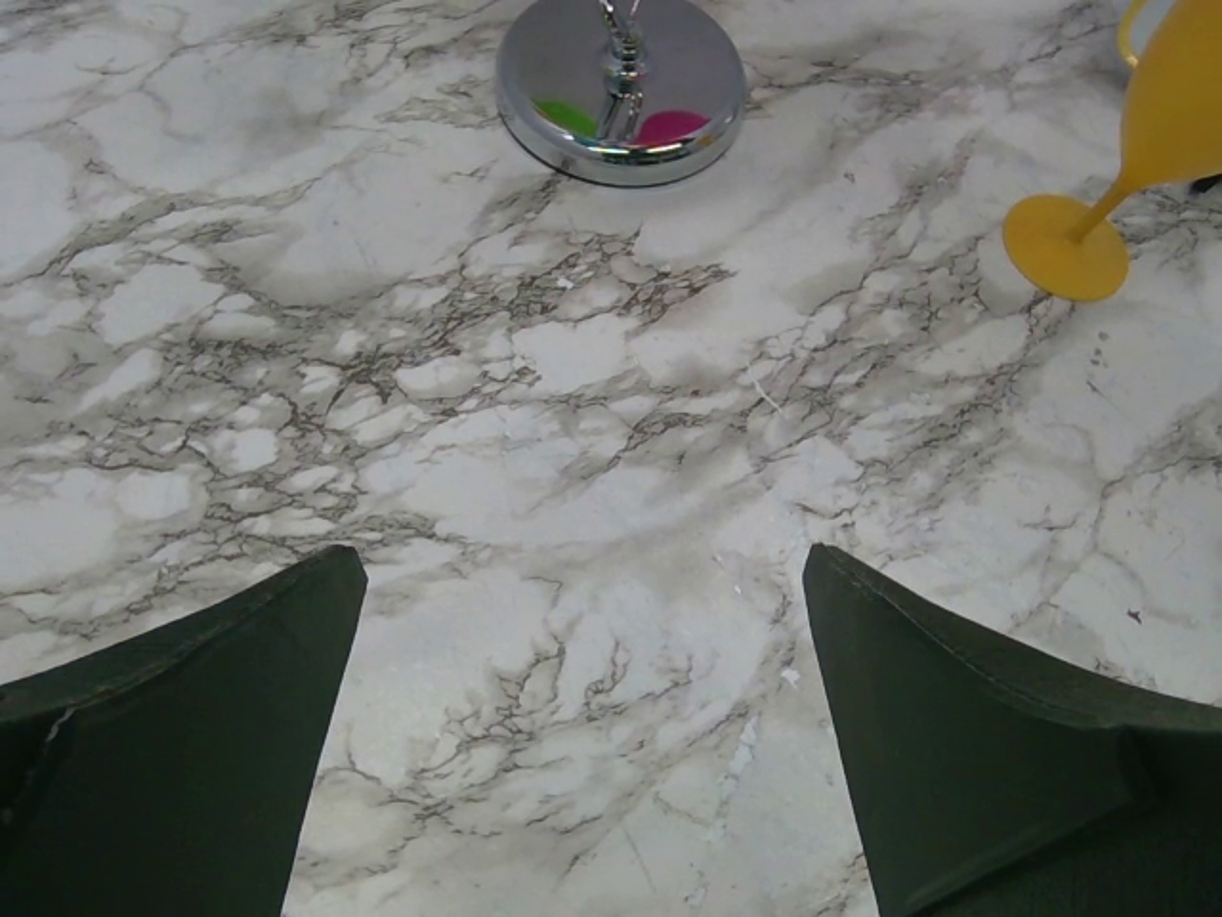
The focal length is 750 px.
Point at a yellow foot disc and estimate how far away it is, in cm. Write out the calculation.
Pixel: (1089, 268)
Edge pixels: (1012, 208), (1117, 287)
Apparent size = √((1117 - 1012)² + (287 - 208)²) = 131 px
True size ≈ 7.4 cm
Depth = focal length · true size / apparent size = 750 · 7.4 / 131 = 42.4 cm
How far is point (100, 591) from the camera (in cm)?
31.4
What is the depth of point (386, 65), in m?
0.439
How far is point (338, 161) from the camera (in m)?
0.410
